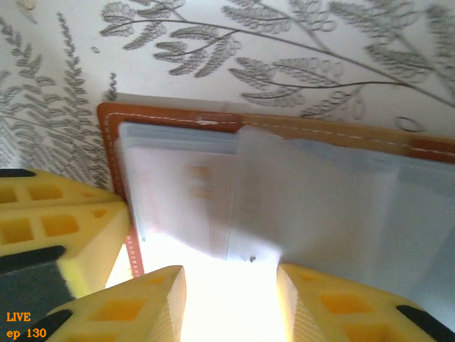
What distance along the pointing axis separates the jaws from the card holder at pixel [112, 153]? Approximately 3.7 centimeters.
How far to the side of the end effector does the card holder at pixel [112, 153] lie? Around 4.9 centimeters to the left.
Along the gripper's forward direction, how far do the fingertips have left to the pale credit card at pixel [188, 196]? 1.7 centimeters in the pointing direction.
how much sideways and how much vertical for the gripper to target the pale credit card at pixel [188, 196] 1.6 centimeters to the left and 2.1 centimeters up, then it's aligned.
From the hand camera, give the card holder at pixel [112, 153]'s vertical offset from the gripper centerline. Jog 3.0 centimeters up.
